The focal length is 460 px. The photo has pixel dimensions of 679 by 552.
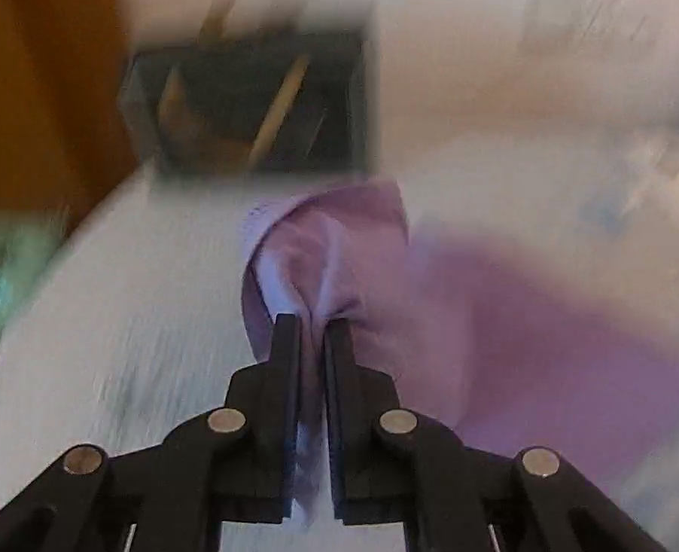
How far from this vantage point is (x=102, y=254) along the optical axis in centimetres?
48.4

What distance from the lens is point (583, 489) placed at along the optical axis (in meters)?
0.068

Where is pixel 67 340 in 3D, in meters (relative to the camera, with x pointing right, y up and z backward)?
(-0.273, -0.074, -0.412)

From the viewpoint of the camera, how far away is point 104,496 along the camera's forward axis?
0.216 feet

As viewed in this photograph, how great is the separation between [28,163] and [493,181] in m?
0.702

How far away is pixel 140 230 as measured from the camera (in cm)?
50.4

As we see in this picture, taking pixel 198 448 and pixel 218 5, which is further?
pixel 218 5

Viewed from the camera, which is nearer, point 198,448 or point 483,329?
point 198,448

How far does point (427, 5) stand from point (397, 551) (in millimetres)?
629

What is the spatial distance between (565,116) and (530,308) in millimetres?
431

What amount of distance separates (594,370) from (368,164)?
12.68 inches

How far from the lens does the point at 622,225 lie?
1.537ft

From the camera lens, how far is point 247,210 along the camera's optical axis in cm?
51.6

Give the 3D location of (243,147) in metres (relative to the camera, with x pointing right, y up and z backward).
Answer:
(-0.105, 0.140, -0.488)

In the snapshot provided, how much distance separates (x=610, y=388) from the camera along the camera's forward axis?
13.92 inches

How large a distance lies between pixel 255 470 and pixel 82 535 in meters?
0.034

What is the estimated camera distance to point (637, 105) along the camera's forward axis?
0.635 meters

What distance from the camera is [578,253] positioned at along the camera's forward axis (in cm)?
45.0

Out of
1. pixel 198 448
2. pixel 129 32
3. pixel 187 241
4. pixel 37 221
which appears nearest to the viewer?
pixel 198 448

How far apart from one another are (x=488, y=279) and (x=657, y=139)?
0.409 metres

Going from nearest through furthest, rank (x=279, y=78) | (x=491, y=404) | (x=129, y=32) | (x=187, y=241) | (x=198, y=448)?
(x=198, y=448)
(x=491, y=404)
(x=279, y=78)
(x=187, y=241)
(x=129, y=32)

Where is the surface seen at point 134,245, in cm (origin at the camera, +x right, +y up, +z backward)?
(-23.2, 3.0, -49.0)

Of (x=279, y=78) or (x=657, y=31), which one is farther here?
(x=657, y=31)
